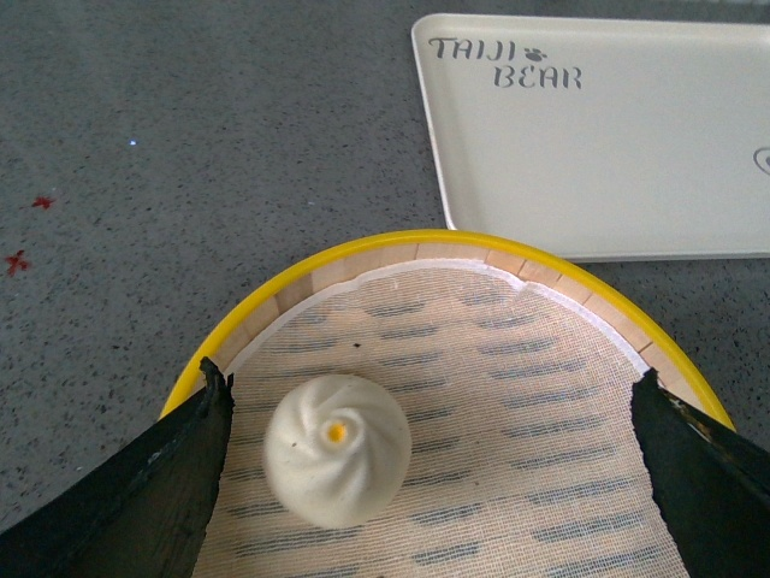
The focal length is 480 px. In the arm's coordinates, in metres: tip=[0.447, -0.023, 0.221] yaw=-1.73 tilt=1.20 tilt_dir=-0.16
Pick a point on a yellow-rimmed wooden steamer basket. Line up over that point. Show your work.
Yellow-rimmed wooden steamer basket: pixel (509, 354)
Going straight down, the gripper lands at: (395, 527)
Error right in the picture ≈ 0.056 m
Error up in the picture ≈ 0.077 m
Picture right, in the arm's axes = (cos(yaw), sin(yaw)) = (cos(-1.73), sin(-1.73)) = (-0.159, -0.987)
Picture up, in the arm's axes = (-sin(yaw), cos(yaw)) = (0.987, -0.159)
Move = error right × picture right + error up × picture up = 0.056 × (-0.159, -0.987) + 0.077 × (0.987, -0.159) = (0.067, -0.068) m
New position = tip + move = (0.447, -0.023) + (0.067, -0.068) = (0.514, -0.091) m
Length of the move = √(0.067² + (-0.068)²) = 0.095 m
Lined up already (within 0.02 m)? 0.095 ≥ 0.02, so no
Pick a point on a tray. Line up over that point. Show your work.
Tray: pixel (592, 139)
Going straight down, the gripper lands at: (395, 527)
Error right in the picture ≈ 0.156 m
Error up in the picture ≈ 0.284 m
Picture right, in the arm's axes = (cos(yaw), sin(yaw)) = (cos(-1.73), sin(-1.73)) = (-0.159, -0.987)
Picture up, in the arm's axes = (-sin(yaw), cos(yaw)) = (0.987, -0.159)
Move = error right × picture right + error up × picture up = 0.156 × (-0.159, -0.987) + 0.284 × (0.987, -0.159) = (0.256, -0.199) m
New position = tip + move = (0.447, -0.023) + (0.256, -0.199) = (0.703, -0.222) m
Length of the move = √(0.256² + (-0.199)²) = 0.324 m
Lined up already (within 0.02 m)? 0.324 ≥ 0.02, so no
